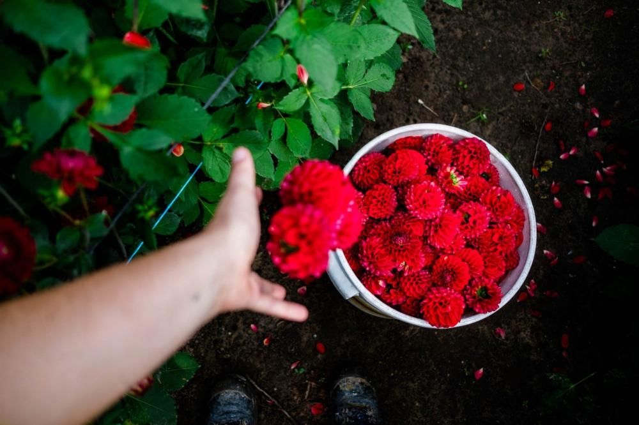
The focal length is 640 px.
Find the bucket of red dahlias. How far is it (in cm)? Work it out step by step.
Pixel: (435, 229)
Edges: (420, 325), (452, 127)
Size in the image = √((452 − 420)² + (325 − 127)²) = 201 px
Actual size ≈ 28.5 cm
Distance = focal length × actual size ÷ size in the image = 640 × 28.5 ÷ 201 = 90.7 cm
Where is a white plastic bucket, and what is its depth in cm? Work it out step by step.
Pixel: (506, 181)
Edges: (345, 298), (515, 171)
Size in the image = √((515 − 345)² + (298 − 171)²) = 212 px
Actual size ≈ 31.9 cm
Distance = focal length × actual size ÷ size in the image = 640 × 31.9 ÷ 212 = 96.3 cm
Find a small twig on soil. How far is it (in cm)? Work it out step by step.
Pixel: (540, 136)
Edges: (531, 167), (549, 106)
Size in the image = √((549 − 531)² + (167 − 106)²) = 64 px
Actual size ≈ 12.7 cm
Distance = focal length × actual size ÷ size in the image = 640 × 12.7 ÷ 64 = 127.0 cm
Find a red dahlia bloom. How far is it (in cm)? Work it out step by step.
Pixel: (300, 240)
Edges: (297, 204), (303, 278)
Size in the image = √((303 − 297)² + (278 − 204)²) = 74 px
Actual size ≈ 6.8 cm
Distance = focal length × actual size ÷ size in the image = 640 × 6.8 ÷ 74 = 58.8 cm
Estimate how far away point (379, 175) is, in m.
0.928
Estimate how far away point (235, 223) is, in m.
0.627
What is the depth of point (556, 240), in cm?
126.2
